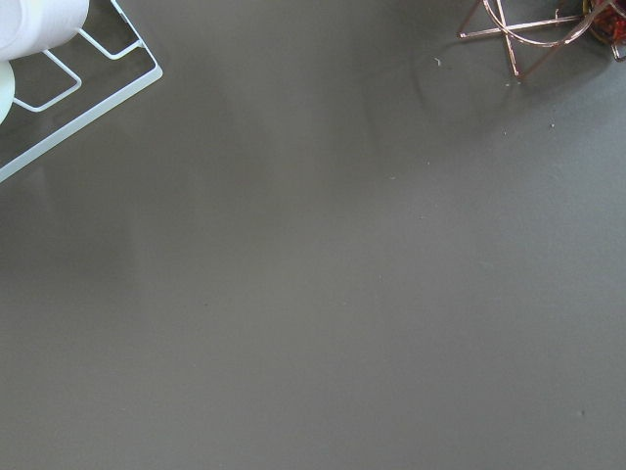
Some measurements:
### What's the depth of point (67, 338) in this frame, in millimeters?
352 millimeters.

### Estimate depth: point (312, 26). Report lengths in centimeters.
37.7 centimeters.

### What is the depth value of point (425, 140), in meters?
0.371 meters.

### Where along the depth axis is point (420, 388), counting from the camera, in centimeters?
35.4 centimeters.

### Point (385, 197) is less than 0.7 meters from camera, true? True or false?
True.

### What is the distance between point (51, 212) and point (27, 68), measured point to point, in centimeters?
12.0 centimeters.

